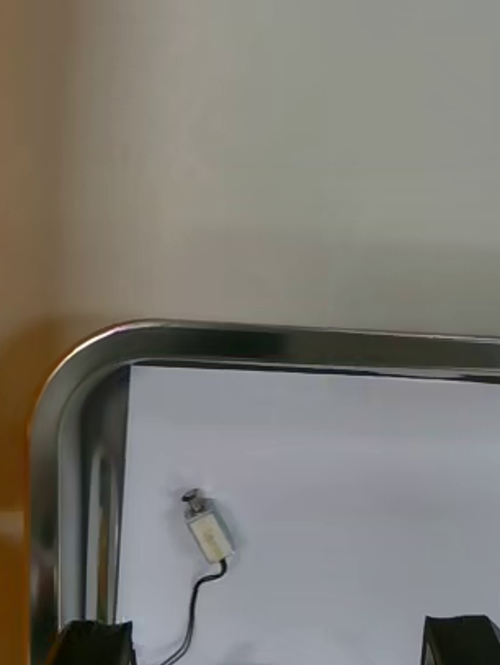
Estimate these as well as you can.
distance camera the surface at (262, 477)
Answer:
242 mm
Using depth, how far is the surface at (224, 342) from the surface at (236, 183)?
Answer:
59 mm
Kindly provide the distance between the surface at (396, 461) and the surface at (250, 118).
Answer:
139 mm
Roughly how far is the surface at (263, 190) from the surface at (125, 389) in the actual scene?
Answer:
84 mm
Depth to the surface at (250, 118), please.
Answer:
220 mm
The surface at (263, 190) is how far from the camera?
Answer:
225 mm
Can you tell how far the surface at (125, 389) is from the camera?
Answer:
223 mm
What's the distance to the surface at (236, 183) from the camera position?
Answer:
224 mm
